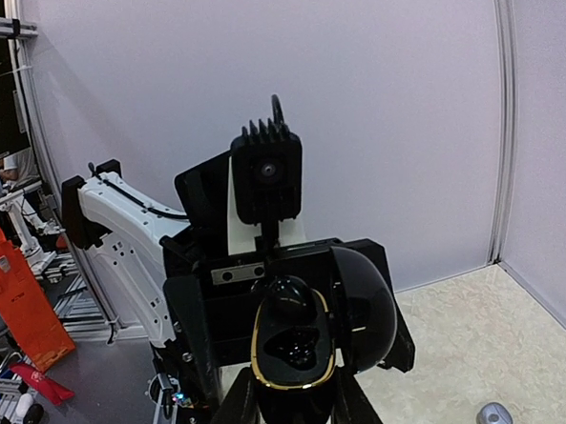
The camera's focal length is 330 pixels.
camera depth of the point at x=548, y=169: 529 mm
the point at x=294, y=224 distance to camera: 212 mm
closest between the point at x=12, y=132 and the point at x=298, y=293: the point at x=298, y=293
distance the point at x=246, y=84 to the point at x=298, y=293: 536 mm
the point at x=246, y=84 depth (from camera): 562 mm
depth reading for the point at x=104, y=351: 657 mm
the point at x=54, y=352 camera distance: 612 mm
